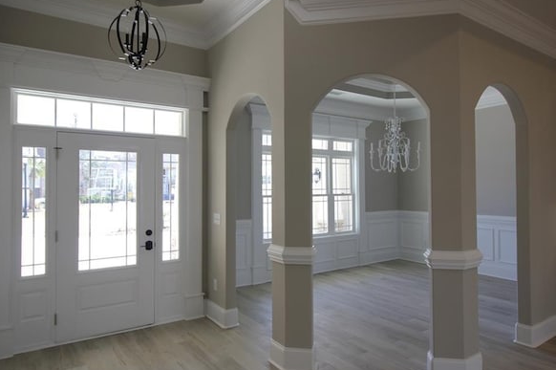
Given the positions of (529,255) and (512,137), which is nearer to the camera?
(529,255)

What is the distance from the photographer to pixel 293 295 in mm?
3211

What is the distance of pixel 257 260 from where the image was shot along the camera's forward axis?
6141 mm

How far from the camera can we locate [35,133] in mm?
3710

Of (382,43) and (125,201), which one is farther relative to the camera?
(125,201)

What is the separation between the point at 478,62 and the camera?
10.1ft

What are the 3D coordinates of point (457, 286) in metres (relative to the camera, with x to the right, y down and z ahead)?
(1.41, 0.80, 2.90)

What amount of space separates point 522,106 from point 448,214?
1568mm

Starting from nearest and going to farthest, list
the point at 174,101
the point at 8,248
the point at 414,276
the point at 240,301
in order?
the point at 8,248, the point at 174,101, the point at 240,301, the point at 414,276

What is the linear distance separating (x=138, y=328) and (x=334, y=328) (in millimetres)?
2186

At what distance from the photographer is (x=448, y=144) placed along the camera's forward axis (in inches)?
115

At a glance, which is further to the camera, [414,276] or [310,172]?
[414,276]

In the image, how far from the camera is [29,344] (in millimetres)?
3661

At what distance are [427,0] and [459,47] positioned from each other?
18.0 inches

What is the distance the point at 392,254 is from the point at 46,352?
625 cm

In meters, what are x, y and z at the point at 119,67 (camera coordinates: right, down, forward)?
(-1.70, -1.26, 4.04)

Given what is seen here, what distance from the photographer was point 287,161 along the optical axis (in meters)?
3.22

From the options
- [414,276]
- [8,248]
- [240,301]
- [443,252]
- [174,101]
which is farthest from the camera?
[414,276]

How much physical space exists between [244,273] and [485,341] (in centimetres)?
352

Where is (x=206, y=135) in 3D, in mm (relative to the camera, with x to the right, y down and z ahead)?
(-880, -617, 4639)

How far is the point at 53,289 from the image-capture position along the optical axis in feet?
12.4

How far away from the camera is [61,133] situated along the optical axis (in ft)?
12.6

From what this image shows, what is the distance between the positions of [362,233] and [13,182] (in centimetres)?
574
